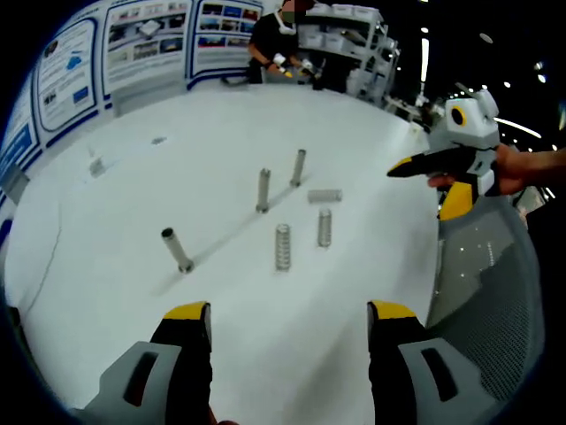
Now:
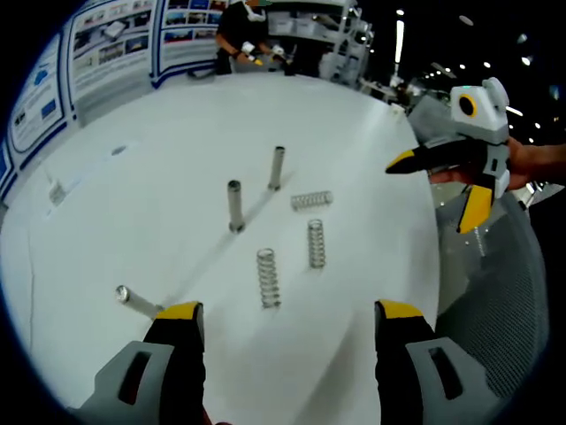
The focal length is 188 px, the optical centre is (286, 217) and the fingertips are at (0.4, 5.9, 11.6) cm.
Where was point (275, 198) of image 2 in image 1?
[295, 192]
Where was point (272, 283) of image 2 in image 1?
[285, 253]
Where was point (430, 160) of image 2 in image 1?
[426, 166]
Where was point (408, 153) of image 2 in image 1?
[407, 159]
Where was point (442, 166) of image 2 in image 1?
[438, 171]
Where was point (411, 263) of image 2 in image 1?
[408, 258]
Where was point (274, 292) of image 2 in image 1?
[286, 259]
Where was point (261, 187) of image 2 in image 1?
[284, 181]
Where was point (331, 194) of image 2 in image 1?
[342, 192]
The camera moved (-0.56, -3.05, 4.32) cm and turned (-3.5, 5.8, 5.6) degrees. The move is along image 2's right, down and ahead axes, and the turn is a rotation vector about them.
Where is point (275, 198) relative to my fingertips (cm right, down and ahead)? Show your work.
Match in image 1: (295, 192)
Lens distortion: small
With the camera's turn undone = (295, 192) rotated by (3.5, -5.8, -5.6) degrees = (273, 180)
Shift in y = 180 - 198 = -18 px
Pixels from centre = 180 - 217 = -37 px
Depth = (focal length · move down - pixels from centre · move ahead) / shift = (188 · (-3.05) - (-37) · 4.32) / (-18) = (-573.4 - (-159.84)) / (-18) = -413.56 / (-18) = 23.0 cm
Right of the camera = (x - centre x) · depth / focal length = (275 - 286) · 23.0 / 188 = -1.3 cm
Down from the camera = (y - centre y) · depth / focal length = (198 - 217) · 23.0 / 188 = -2.3 cm
Offset = (right, down, depth) - fingertips = (-1.3, -2.3, 23.0) - (0.4, 5.9, 11.6) = (-1.7, -8.2, 11.4) cm
Is that point where the fingertips would close? no
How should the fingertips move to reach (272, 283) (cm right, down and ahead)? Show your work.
Match in image 1: (285, 253)
Lens distortion: small
With the camera's turn undone = (285, 253) rotated by (3.5, -5.8, -5.6) degrees = (269, 242)
Shift in y = 242 - 283 = -41 px
Pixels from centre = 242 - 217 = 25 px
Depth = (focal length · move down - pixels from centre · move ahead) / shift = (188 · (-3.05) - 25 · 4.32) / (-41) = (-573.4 - 108) / (-41) = -681.4 / (-41) = 16.6 cm
Right of the camera ≈ -1.2 cm
Down from the camera ≈ 6.2 cm
Offset = (right, down, depth) - fingertips = (-1.2, 6.2, 16.6) - (0.4, 5.9, 11.6) = (-1.6, 0.3, 5.0) cm
Is that point where the fingertips would close? no
